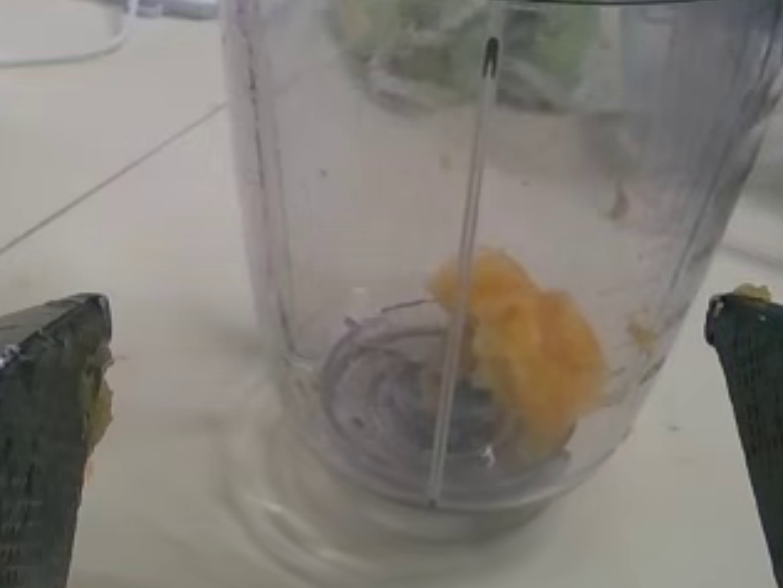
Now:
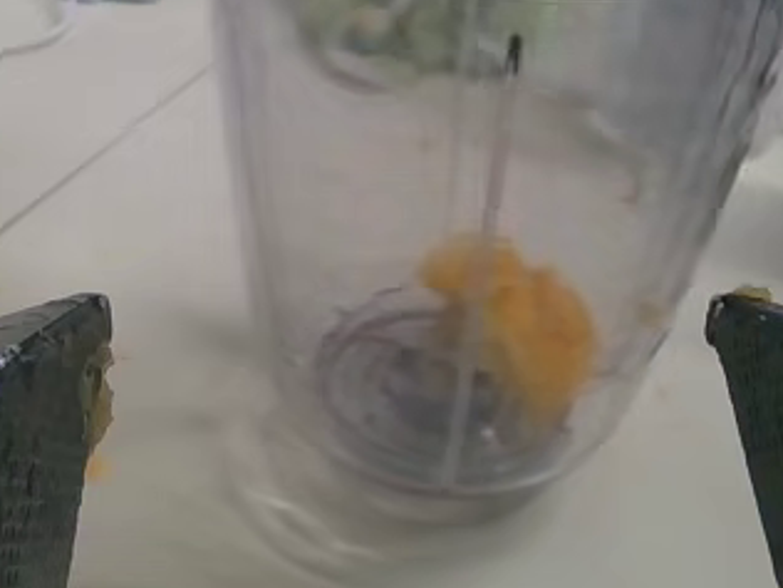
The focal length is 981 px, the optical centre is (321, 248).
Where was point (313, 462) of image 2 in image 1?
[313, 471]
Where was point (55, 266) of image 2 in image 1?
[84, 264]
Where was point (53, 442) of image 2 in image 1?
on the gripper
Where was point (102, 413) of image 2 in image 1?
on the gripper
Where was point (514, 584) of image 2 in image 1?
out of view
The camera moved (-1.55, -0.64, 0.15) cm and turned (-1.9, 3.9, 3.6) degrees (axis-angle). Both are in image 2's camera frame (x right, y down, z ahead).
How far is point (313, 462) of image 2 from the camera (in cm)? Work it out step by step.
In image 1: (313, 471)
Lens distortion: small
Corrected for the turn = (313, 471) rotated by (1.9, -3.9, -3.6) degrees = (259, 440)
Shift in x = 259 - 313 = -54 px
Pixels from centre = 259 - 321 = -62 px
Depth = (focal length * move right - pixels from centre * move ahead) / shift = (981 * (-1.55) - (-62) * 0.15) / (-54) = (-1520.55 - (-9.3)) / (-54) = -1511.25 / (-54) = 28.0 cm
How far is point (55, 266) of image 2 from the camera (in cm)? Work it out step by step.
In image 1: (84, 264)
Lens distortion: small
Corrected for the turn = (84, 264) rotated by (1.9, -3.9, -3.6) degrees = (13, 249)
Shift in x = 13 - 55 = -42 px
Pixels from centre = 13 - 321 = -308 px
Depth = (focal length * move right - pixels from centre * move ahead) / shift = (981 * (-1.55) - (-308) * 0.15) / (-42) = (-1520.55 - (-46.2)) / (-42) = -1474.35 / (-42) = 35.1 cm
